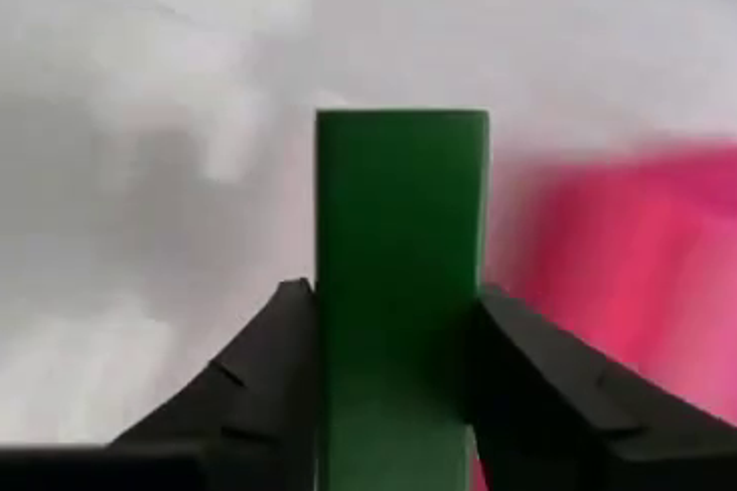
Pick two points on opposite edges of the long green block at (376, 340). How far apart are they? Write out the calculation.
Real size ≈ 1.9 cm
Edge pixels: (323, 340), (464, 340)
Size in pixels = 464 - 323 = 141 px
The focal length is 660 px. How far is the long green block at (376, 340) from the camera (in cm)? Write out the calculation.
Depth = focal length · real size / size in pixels = 660 · 1.9 / 141 = 8.9 cm
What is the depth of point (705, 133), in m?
0.26
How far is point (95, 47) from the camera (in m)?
0.17
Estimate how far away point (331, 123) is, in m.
0.09
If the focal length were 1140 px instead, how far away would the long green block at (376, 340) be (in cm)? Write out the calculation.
Depth = focal length · real size / size in pixels = 1140 · 1.9 / 141 = 15.4 cm
